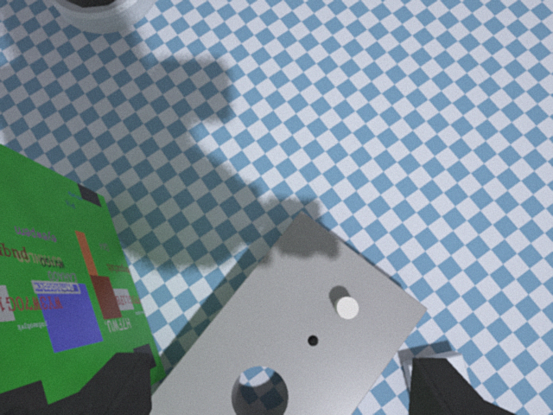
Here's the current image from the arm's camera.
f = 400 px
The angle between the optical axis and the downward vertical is 12°.
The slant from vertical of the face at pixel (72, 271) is 0°.
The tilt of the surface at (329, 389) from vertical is 90°.
